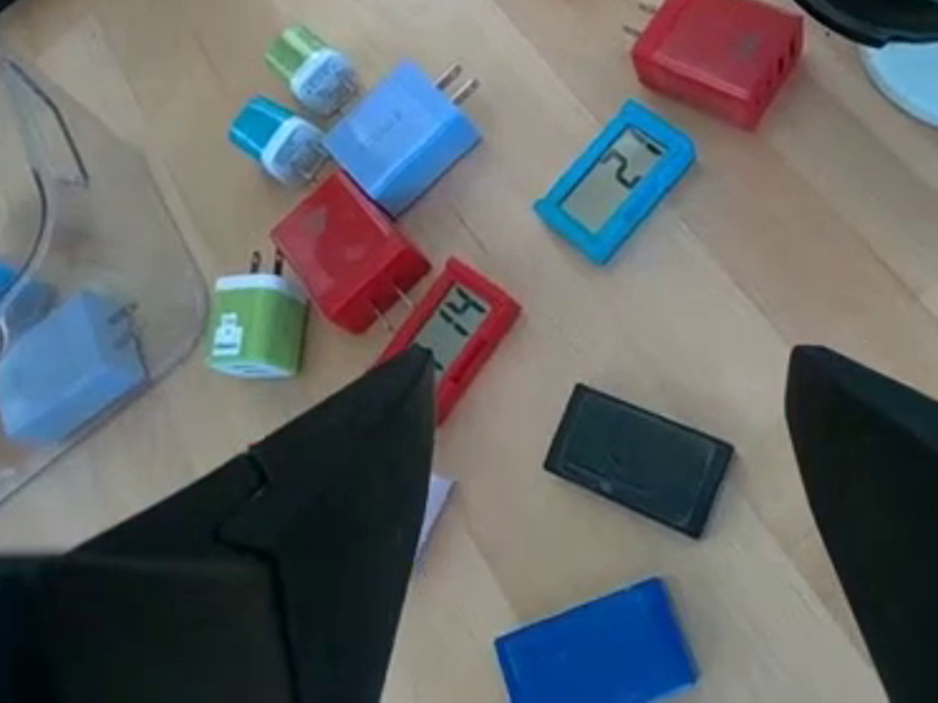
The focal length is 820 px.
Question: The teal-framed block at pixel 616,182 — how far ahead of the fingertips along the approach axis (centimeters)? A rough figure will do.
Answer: approx. 23 centimeters

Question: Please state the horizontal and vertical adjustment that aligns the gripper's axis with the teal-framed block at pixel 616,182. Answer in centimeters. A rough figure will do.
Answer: right 2 centimeters and down 4 centimeters

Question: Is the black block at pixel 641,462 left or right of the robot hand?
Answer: right

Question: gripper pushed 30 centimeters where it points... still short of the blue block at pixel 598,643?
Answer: no

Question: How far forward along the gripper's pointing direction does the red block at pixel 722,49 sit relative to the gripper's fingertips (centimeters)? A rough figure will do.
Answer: approx. 24 centimeters

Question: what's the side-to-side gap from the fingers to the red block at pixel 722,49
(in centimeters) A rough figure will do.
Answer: right 6 centimeters

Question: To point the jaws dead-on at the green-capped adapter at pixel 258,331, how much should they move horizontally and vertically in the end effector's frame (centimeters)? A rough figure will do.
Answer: left 13 centimeters and down 10 centimeters

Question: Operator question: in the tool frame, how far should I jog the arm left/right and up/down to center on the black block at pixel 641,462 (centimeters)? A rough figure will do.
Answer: right 2 centimeters and down 12 centimeters

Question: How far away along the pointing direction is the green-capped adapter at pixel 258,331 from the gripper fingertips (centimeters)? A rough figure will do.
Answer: approx. 21 centimeters

